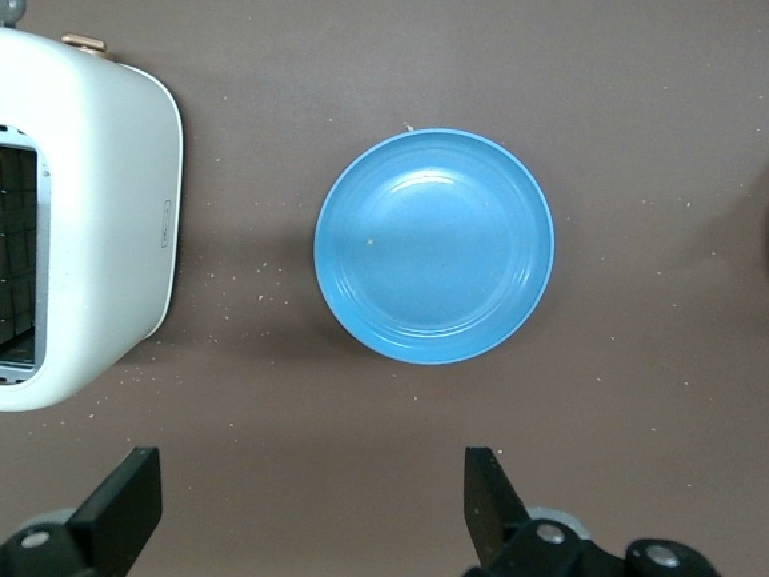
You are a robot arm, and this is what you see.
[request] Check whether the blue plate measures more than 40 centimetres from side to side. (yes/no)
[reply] no
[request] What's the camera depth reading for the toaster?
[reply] 27.5 centimetres from the camera.
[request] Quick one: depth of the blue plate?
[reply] Maybe 44.4 centimetres.
